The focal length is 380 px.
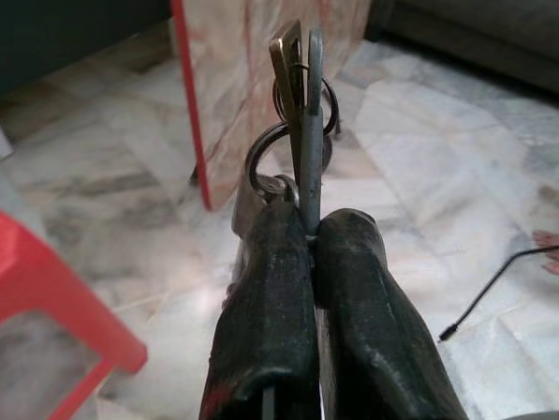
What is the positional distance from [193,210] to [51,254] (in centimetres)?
55.1

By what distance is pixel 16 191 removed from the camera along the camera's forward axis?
0.986 meters

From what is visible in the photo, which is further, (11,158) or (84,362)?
(11,158)

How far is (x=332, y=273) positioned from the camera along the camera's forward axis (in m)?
0.071

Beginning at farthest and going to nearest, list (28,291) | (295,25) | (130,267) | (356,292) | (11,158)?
(11,158) > (130,267) > (28,291) > (295,25) > (356,292)

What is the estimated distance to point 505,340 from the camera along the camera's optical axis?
0.870 metres

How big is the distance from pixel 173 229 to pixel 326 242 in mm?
928

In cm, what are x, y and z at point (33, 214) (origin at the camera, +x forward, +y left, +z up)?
(94.7, 62.1, -1.1)

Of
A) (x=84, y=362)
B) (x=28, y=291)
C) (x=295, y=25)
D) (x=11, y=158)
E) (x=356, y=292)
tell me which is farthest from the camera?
(x=11, y=158)

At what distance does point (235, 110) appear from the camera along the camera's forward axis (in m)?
0.654

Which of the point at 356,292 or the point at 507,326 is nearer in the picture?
the point at 356,292

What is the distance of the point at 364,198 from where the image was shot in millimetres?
1104

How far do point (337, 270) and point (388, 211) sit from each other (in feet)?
3.457

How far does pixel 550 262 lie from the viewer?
1.023 metres

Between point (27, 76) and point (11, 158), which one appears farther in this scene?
point (11, 158)

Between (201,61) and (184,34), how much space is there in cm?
6.5

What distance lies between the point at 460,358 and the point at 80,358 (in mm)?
810

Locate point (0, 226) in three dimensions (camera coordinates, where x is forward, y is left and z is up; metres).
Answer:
(0.446, 0.332, -0.020)

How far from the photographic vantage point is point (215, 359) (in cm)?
6.1

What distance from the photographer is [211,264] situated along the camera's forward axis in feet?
3.000

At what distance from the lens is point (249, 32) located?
59.9 centimetres

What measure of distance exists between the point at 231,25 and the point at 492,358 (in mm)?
861

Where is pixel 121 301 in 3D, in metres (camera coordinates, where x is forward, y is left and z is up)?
(0.837, 0.352, -0.204)
